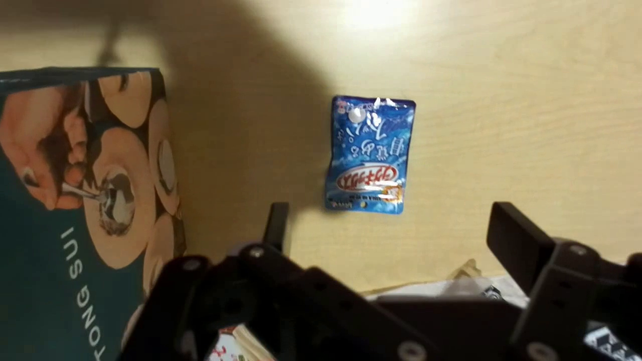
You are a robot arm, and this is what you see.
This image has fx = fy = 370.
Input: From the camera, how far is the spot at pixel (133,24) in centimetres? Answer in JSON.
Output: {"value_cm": 33.4}
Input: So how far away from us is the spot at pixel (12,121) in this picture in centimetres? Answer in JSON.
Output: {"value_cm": 16.6}
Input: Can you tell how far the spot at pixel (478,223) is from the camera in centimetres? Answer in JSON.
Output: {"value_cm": 42.3}
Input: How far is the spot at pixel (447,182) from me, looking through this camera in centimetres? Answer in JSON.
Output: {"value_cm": 40.4}
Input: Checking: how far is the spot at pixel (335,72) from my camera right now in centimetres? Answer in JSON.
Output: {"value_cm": 35.8}
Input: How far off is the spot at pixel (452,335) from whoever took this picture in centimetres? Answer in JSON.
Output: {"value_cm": 8.4}
